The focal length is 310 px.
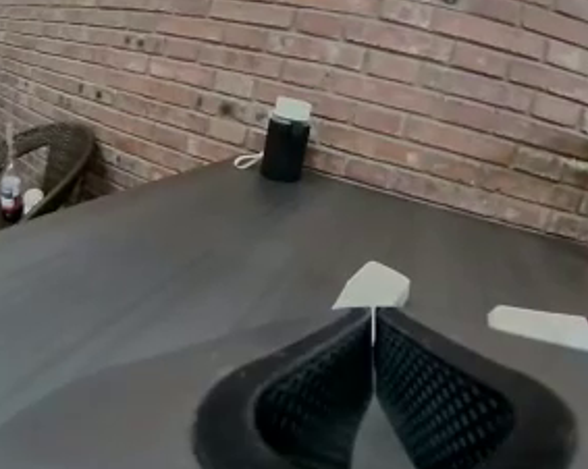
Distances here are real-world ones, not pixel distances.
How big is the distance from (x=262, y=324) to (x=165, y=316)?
0.269 ft

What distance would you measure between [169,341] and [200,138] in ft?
2.147

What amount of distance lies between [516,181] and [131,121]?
1.037 metres

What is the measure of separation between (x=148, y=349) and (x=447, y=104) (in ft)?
2.035

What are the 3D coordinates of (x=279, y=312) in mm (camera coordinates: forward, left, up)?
(302, 14, -72)

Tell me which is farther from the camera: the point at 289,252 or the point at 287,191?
the point at 287,191

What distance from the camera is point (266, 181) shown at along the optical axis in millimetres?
599

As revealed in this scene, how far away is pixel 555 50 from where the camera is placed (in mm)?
406

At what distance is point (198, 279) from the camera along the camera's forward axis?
32.4 centimetres

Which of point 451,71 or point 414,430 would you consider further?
point 451,71

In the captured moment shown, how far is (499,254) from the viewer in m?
0.458

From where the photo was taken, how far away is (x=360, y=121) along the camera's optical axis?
62.5 cm

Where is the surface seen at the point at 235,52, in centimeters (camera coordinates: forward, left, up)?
(67.5, 15.7, 42.4)

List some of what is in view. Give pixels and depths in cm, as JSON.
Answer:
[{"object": "handset", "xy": [375, 285], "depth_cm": 27.7}]

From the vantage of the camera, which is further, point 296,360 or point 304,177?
point 304,177

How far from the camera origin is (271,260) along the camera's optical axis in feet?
1.225

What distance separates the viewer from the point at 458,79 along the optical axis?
0.513 m

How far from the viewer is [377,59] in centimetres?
55.9
